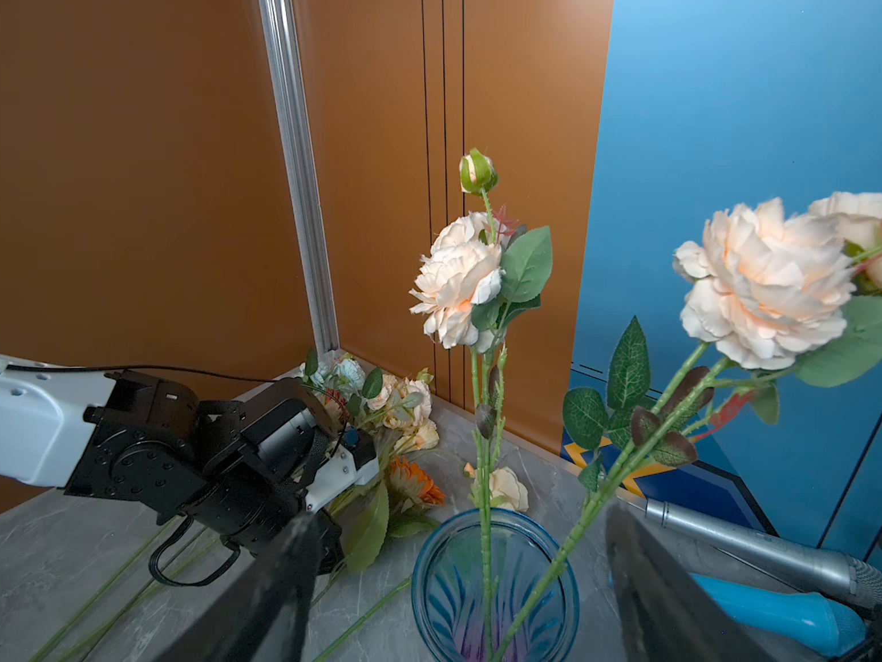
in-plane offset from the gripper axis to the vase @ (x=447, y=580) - 1.2 centimeters left and 17.7 centimeters down
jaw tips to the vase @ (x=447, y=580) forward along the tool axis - 9.3 centimeters
